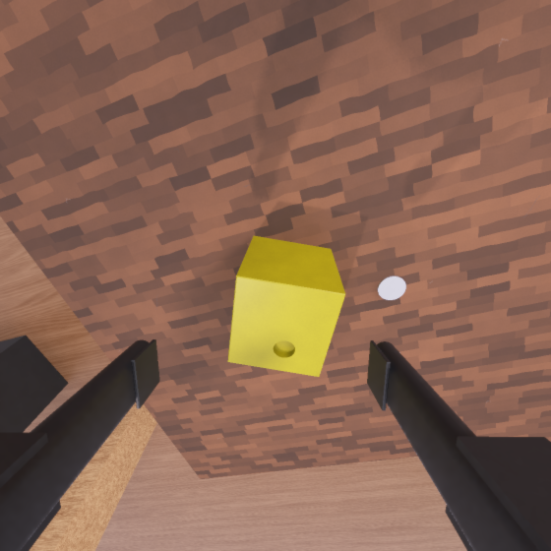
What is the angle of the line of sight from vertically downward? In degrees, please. 27
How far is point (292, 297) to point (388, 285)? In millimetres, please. 104
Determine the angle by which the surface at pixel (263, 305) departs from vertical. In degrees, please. 90
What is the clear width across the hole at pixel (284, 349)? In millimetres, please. 14
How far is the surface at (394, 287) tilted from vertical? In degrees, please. 90
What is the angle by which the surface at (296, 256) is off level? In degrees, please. 90
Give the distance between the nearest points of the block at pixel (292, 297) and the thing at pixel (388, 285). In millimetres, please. 44
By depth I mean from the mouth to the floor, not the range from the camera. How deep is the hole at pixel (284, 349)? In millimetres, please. 5
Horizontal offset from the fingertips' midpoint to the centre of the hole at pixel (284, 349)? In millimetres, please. 39
